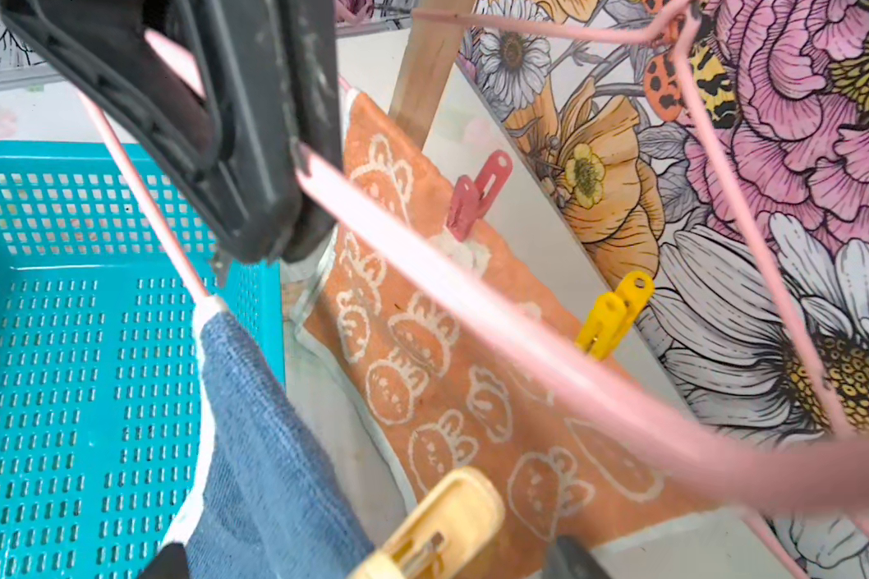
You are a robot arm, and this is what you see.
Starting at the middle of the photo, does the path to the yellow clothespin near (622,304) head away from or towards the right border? towards
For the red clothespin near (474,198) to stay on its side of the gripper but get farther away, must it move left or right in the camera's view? right
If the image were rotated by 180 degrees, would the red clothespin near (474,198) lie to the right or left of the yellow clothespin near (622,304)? right
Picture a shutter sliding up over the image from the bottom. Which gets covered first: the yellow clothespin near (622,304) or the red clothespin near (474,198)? the yellow clothespin
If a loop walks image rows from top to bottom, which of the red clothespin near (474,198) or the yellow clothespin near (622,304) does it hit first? the red clothespin
